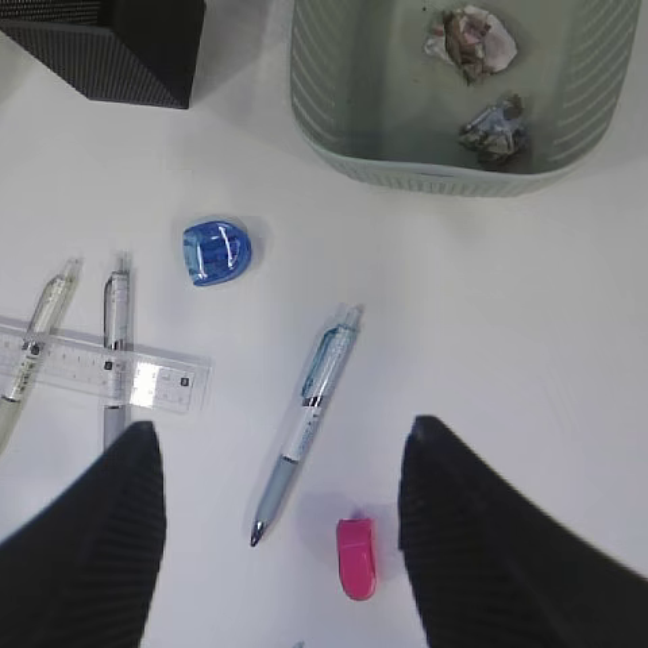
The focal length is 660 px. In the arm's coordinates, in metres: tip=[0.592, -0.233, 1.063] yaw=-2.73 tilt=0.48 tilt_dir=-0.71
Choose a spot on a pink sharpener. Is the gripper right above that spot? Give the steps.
Pink sharpener: pixel (357, 566)
Spot straight below the gripper: (371, 341)
Offset right in the image: about -0.005 m
Offset up in the image: about -0.114 m
Image right, in the arm's axes = (cos(yaw), sin(yaw)) = (cos(-2.73), sin(-2.73)) = (-0.916, -0.400)
Image up, in the arm's axes = (-sin(yaw), cos(yaw)) = (0.400, -0.916)
Move = offset right * image right + offset up * image up = -0.005 * (-0.916, -0.400) + (-0.114) * (0.400, -0.916) = (-0.041, 0.106) m
New position = tip + move = (0.592, -0.233) + (-0.041, 0.106) = (0.551, -0.127) m
Length of the move = sqrt((-0.041)^2 + 0.106^2) = 0.114 m
Lined up (within 0.02 m)? 0.114 >= 0.02, so no
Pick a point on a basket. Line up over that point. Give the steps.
Basket: pixel (381, 108)
Spot straight below the gripper: (371, 341)
Offset right in the image: about 0.006 m
Offset up in the image: about 0.139 m
Image right, in the arm's axes = (cos(yaw), sin(yaw)) = (cos(-2.73), sin(-2.73)) = (-0.916, -0.400)
Image up, in the arm's axes = (-sin(yaw), cos(yaw)) = (0.400, -0.916)
Move = offset right * image right + offset up * image up = 0.006 * (-0.916, -0.400) + 0.139 * (0.400, -0.916) = (0.050, -0.130) m
New position = tip + move = (0.592, -0.233) + (0.050, -0.130) = (0.642, -0.363) m
Length of the move = sqrt(0.050^2 + (-0.130)^2) = 0.139 m
Already lined up (within 0.02 m)? 0.139 >= 0.02, so no
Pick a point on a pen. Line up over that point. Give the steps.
Pen: pixel (336, 344)
Spot straight below the gripper: (371, 341)
Offset right in the image: about -0.020 m
Offset up in the image: about -0.002 m
Image right, in the arm's axes = (cos(yaw), sin(yaw)) = (cos(-2.73), sin(-2.73)) = (-0.916, -0.400)
Image up, in the arm's axes = (-sin(yaw), cos(yaw)) = (0.400, -0.916)
Move = offset right * image right + offset up * image up = -0.020 * (-0.916, -0.400) + (-0.002) * (0.400, -0.916) = (0.018, 0.010) m
New position = tip + move = (0.592, -0.233) + (0.018, 0.010) = (0.610, -0.223) m
Length of the move = sqrt(0.018^2 + 0.010^2) = 0.021 m
Already lined up (within 0.02 m)? 0.021 >= 0.02, so no
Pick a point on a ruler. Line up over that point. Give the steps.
Ruler: pixel (165, 381)
Spot straight below the gripper: (371, 341)
Offset right in the image: about -0.127 m
Offset up in the image: about -0.026 m
Image right, in the arm's axes = (cos(yaw), sin(yaw)) = (cos(-2.73), sin(-2.73)) = (-0.916, -0.400)
Image up, in the arm's axes = (-sin(yaw), cos(yaw)) = (0.400, -0.916)
Move = offset right * image right + offset up * image up = -0.127 * (-0.916, -0.400) + (-0.026) * (0.400, -0.916) = (0.106, 0.075) m
New position = tip + move = (0.592, -0.233) + (0.106, 0.075) = (0.698, -0.158) m
Length of the move = sqrt(0.106^2 + 0.075^2) = 0.130 m
Already lined up (within 0.02 m)? 0.130 >= 0.02, so no
